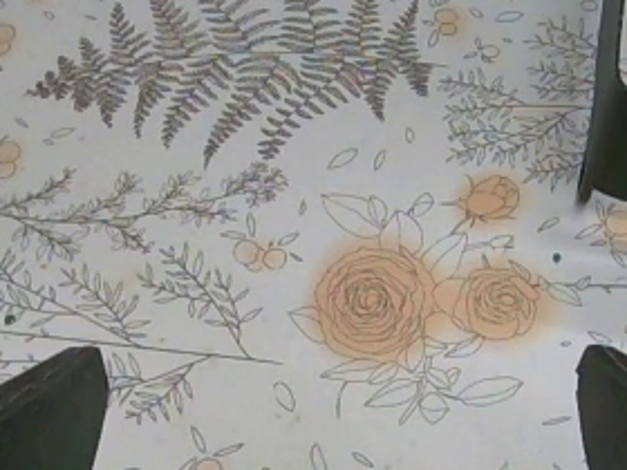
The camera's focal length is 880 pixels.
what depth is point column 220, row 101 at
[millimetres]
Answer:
The depth is 340 millimetres.
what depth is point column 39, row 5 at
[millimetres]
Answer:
The depth is 373 millimetres.
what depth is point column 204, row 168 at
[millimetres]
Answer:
The depth is 327 millimetres.
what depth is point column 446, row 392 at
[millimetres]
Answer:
The depth is 278 millimetres.
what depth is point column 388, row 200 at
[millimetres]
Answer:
The depth is 312 millimetres.
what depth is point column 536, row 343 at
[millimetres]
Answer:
The depth is 282 millimetres.
